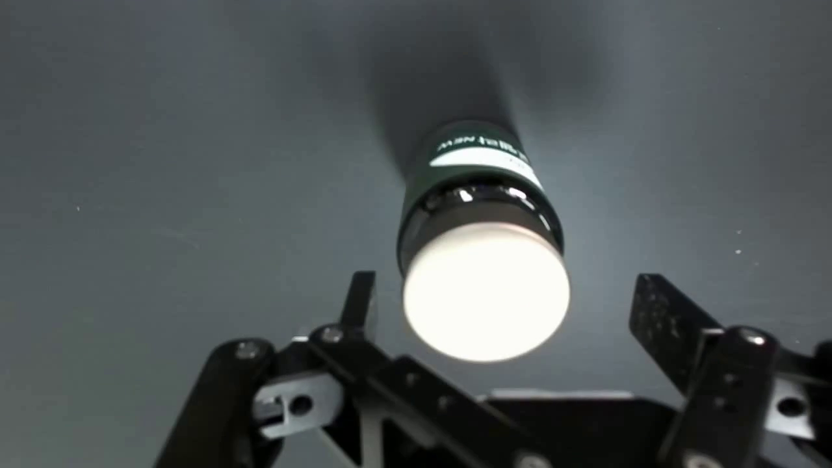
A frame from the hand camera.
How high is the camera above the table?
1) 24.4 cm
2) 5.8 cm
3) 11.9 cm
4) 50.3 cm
1
